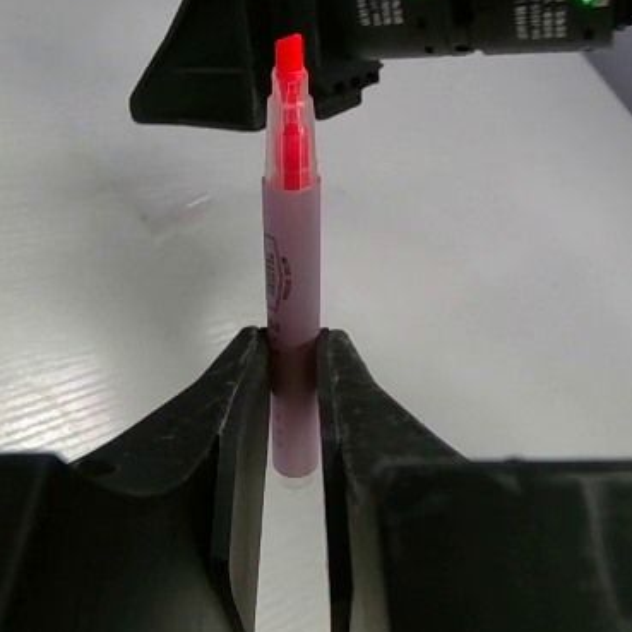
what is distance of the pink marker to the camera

Approx. 121 mm.

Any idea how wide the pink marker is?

Approx. 10 mm.

